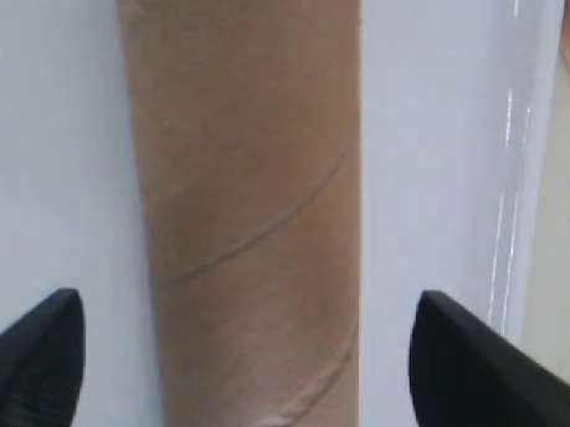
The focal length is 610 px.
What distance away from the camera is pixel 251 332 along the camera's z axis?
0.382ft

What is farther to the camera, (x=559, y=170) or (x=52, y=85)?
(x=559, y=170)

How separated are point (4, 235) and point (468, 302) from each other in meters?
0.149

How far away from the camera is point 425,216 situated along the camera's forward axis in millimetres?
195

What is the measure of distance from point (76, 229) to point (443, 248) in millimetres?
115

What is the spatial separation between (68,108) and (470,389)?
110mm

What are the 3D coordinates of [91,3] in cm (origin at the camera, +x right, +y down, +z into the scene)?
(-4.6, -5.0, 14.1)

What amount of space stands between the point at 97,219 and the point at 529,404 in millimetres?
115

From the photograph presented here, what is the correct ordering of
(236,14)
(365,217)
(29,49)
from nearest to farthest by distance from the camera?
1. (236,14)
2. (29,49)
3. (365,217)

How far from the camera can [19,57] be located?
140 millimetres

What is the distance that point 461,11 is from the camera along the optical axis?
0.565 ft

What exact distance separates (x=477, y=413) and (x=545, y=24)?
131mm

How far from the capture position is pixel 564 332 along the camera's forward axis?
0.779 ft

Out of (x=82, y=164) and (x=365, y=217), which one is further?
(x=365, y=217)

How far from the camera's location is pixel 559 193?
21.0 cm

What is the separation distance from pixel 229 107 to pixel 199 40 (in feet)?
0.039

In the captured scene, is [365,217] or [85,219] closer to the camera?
[85,219]

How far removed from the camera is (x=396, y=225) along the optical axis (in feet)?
0.633

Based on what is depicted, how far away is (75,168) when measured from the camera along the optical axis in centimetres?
15.4

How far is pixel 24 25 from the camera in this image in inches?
5.44

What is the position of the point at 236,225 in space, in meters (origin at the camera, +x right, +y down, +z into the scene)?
(-0.009, 0.002, 0.108)

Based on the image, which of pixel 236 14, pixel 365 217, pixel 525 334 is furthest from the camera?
pixel 525 334

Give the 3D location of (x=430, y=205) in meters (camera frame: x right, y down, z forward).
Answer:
(0.045, -0.003, 0.194)
